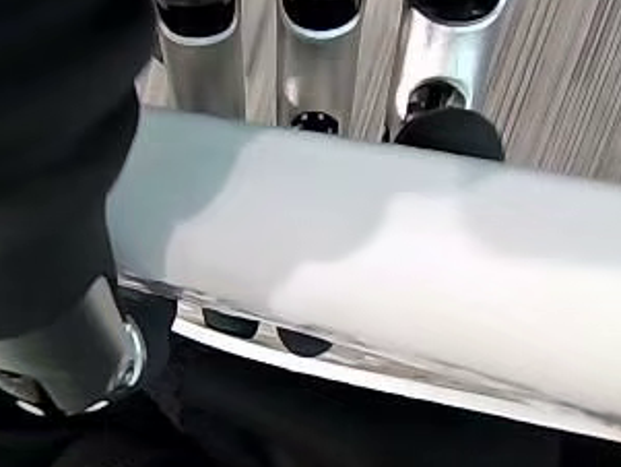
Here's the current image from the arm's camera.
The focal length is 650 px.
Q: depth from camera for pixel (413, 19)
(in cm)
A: Seen from the camera, pixel (413, 19) lies at a depth of 12 centimeters.
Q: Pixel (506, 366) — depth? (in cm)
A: Looking through the camera, pixel (506, 366) is about 9 centimeters away.
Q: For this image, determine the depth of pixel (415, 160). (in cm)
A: Pixel (415, 160) is at a depth of 9 centimeters.
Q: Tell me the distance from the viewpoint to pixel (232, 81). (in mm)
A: In camera coordinates, pixel (232, 81) has a depth of 138 millimeters.
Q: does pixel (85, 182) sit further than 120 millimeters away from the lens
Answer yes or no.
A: no
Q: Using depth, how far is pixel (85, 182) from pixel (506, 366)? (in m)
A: Straight-line distance, pixel (85, 182) to pixel (506, 366): 0.06 meters.
